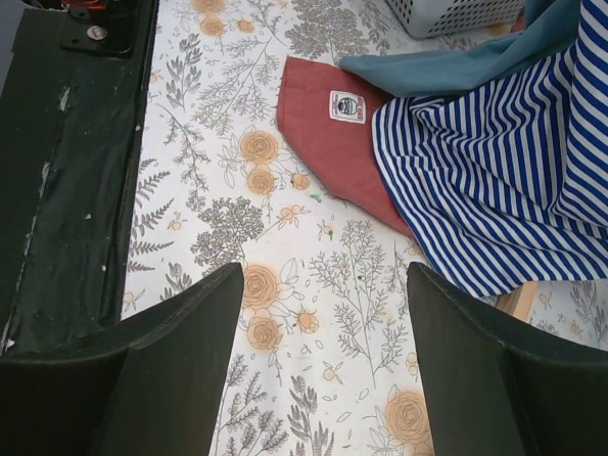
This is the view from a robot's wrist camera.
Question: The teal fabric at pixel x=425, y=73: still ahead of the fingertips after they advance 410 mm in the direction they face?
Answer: No.

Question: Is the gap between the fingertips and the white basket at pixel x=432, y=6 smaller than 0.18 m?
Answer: No.

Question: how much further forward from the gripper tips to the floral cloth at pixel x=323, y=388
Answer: Around 2.6 cm.

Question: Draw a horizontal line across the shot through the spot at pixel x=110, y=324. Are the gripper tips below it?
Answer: No.

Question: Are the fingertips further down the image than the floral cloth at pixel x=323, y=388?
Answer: No.

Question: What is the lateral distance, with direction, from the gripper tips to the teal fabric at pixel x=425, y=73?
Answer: 9.8 cm to the right.

